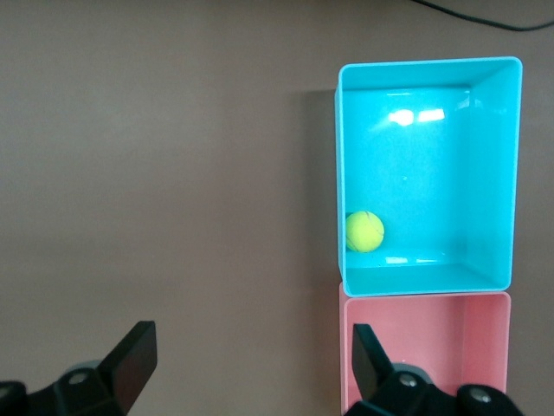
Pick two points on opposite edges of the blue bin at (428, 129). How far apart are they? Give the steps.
Actual size ≈ 31.7 cm
Edge pixels: (427, 60), (433, 292)
Size in the image = √((433 - 427)² + (292 - 60)²) = 232 px
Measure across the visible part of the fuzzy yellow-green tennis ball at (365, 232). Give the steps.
Actual size ≈ 6.2 cm
Edge pixels: (365, 211), (365, 252)
Size in the image = 252 - 211 = 41 px
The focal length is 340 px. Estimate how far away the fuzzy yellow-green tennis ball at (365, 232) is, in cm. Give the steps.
Distance from the camera = focal length · actual size / size in the image = 340 · 6.2 / 41 = 51.4 cm
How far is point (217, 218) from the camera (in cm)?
56.3
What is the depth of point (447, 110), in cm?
53.4
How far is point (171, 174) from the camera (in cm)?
55.4
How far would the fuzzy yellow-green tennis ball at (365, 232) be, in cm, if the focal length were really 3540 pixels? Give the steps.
Distance from the camera = focal length · actual size / size in the image = 3540 · 6.2 / 41 = 535.3 cm
